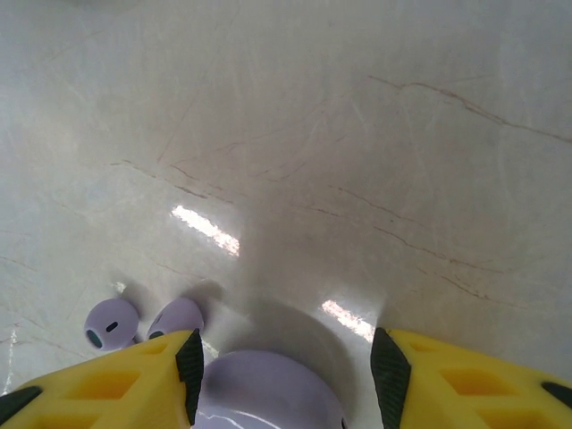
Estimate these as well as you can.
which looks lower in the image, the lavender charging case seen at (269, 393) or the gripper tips The lavender charging case seen at (269, 393).
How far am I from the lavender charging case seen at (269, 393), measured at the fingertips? About 12 mm.
